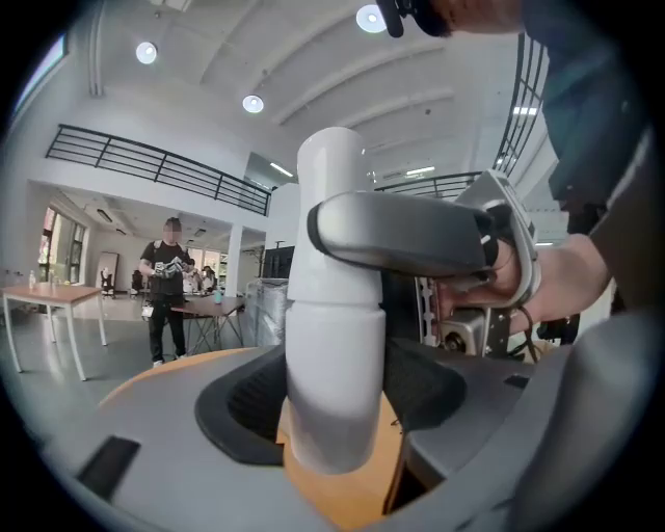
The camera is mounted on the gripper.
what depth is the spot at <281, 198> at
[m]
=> 4.49
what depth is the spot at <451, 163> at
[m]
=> 4.93
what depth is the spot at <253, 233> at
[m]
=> 4.92
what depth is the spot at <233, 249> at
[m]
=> 3.93
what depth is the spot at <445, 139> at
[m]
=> 4.04
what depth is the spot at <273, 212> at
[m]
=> 4.60
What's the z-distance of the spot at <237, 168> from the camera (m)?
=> 3.99
